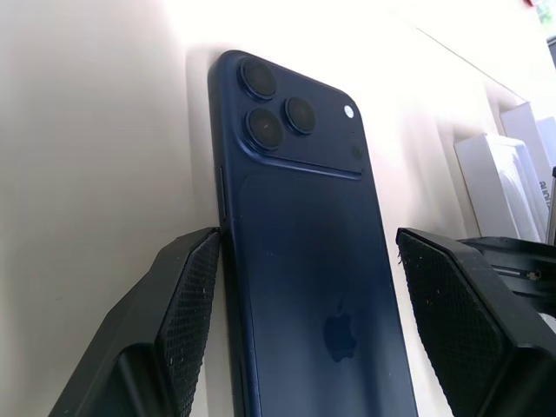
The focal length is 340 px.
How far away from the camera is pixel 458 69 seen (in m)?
0.284

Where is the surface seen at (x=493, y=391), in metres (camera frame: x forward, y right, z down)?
(0.061, 0.039, 0.033)

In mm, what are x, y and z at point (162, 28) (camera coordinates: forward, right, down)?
(113, -40, -62)

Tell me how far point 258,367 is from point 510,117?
1.125ft

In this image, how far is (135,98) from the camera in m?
0.102

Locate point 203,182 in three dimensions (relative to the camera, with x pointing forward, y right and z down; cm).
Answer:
(10.6, -2.4, -0.9)

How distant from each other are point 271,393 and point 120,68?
10.5 cm

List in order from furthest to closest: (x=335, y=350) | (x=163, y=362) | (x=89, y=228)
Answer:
(x=335, y=350), (x=89, y=228), (x=163, y=362)

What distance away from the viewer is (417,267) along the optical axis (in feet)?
0.305

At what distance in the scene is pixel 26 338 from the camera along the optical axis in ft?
0.236

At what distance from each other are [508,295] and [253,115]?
88 mm

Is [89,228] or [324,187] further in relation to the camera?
[324,187]

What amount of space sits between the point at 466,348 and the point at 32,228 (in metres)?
0.098

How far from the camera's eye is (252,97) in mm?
119

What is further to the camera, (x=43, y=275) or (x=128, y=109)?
(x=128, y=109)

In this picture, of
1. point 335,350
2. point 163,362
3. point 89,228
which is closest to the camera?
point 163,362

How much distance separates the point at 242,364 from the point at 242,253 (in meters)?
0.030

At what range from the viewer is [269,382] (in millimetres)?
94

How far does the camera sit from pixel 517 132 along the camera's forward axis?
1.040 feet

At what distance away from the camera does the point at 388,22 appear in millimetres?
224

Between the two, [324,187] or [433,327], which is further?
[324,187]

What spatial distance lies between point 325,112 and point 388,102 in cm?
7.3

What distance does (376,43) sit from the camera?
0.206 meters
